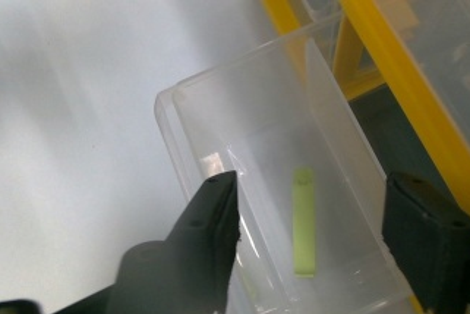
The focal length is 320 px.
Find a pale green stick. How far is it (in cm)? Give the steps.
Location: (303, 220)
Edges: (303, 167), (305, 276)
Size in the image = sqrt((305 - 303)**2 + (276 - 167)**2) = 109 px
Real size ~ 6.5 cm
Distance from the camera = focal length * real size / size in the image = 320 * 6.5 / 109 = 19.1 cm
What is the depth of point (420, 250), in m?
0.079
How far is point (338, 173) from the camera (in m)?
0.231
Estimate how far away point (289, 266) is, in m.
0.218
